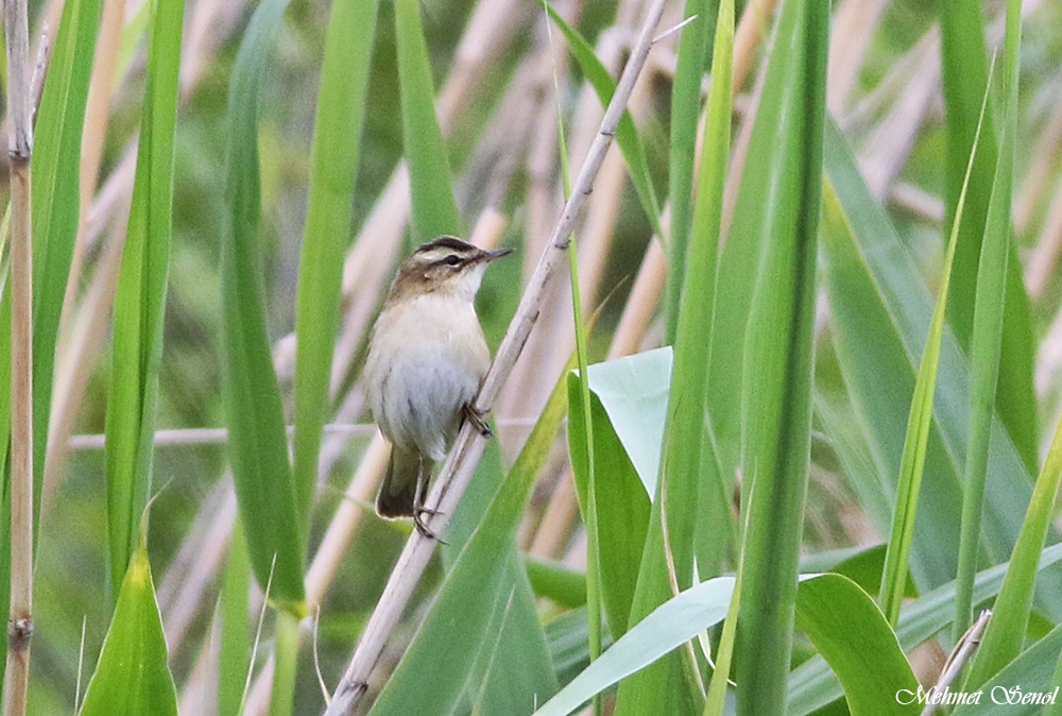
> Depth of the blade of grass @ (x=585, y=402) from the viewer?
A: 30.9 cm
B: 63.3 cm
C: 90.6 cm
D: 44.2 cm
B: 63.3 cm
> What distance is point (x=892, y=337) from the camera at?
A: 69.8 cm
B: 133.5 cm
A: 69.8 cm
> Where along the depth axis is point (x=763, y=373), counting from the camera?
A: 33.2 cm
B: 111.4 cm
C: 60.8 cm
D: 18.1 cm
C: 60.8 cm
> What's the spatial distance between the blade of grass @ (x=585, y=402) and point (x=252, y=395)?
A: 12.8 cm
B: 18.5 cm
A: 12.8 cm
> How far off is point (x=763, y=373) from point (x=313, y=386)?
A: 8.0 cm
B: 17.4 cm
B: 17.4 cm
